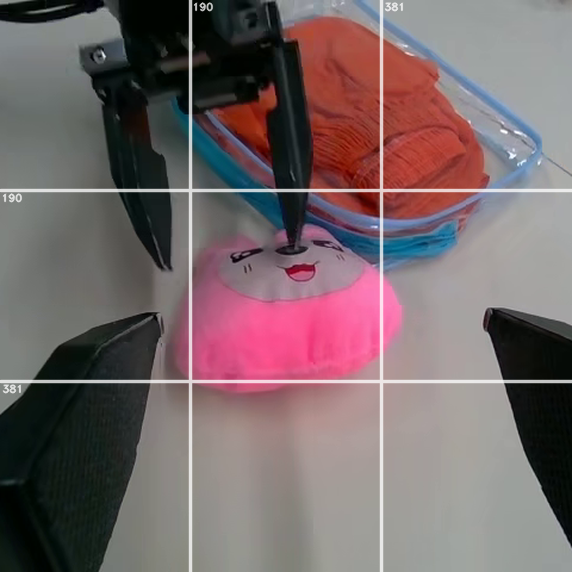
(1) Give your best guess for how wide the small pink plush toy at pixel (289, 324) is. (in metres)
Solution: About 0.055 m, judging by the image.
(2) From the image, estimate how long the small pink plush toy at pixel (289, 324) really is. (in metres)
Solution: I'd guess 0.090 m.
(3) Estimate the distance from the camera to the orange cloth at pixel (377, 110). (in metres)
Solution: It's 0.302 m away.
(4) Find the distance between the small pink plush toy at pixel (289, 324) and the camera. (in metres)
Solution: It's about 0.178 m away.
